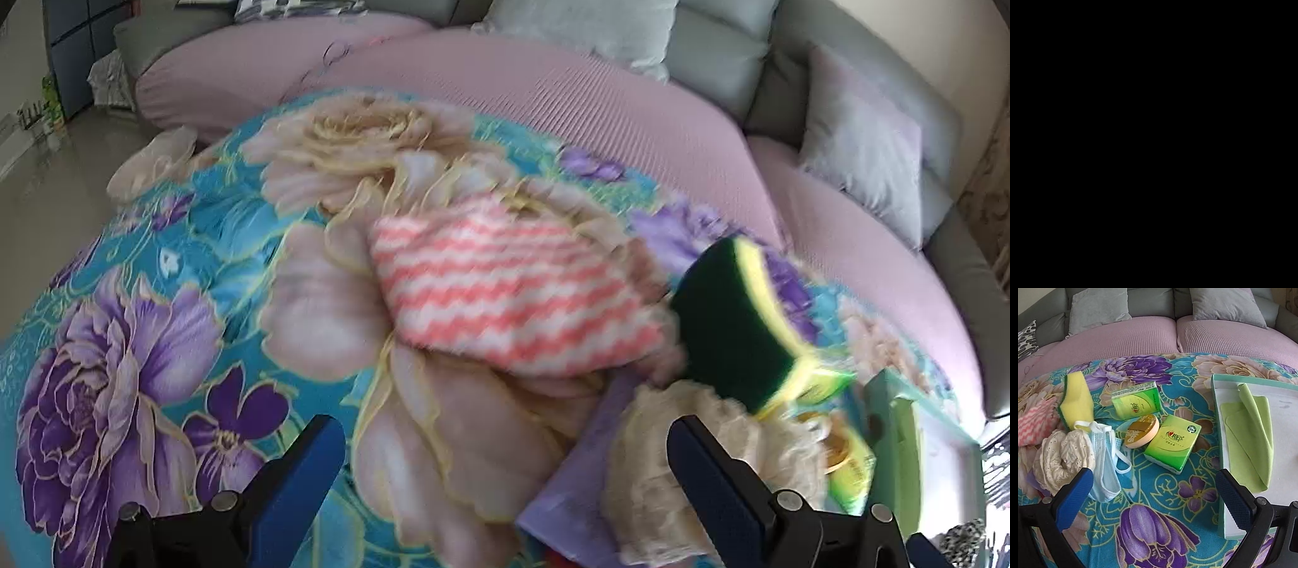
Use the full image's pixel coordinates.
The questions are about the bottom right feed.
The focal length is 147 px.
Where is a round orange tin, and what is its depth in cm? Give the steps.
Location: (1142, 430)
Edges: (1123, 443), (1158, 420)
Size in pixels = sqrt((1158 - 1123)^2 + (443 - 420)^2) = 42 px
True size: about 5.1 cm
Depth = focal length * true size / size in pixels = 147 * 5.1 / 42 = 17.8 cm
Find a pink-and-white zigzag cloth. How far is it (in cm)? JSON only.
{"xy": [1033, 424], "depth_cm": 21.5}
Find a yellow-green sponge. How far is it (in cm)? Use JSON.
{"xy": [1077, 400], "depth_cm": 15.5}
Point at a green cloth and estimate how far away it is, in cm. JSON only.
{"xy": [1250, 434], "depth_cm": 17.0}
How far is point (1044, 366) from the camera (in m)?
0.453
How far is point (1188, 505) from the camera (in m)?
0.143
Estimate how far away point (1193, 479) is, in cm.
15.9
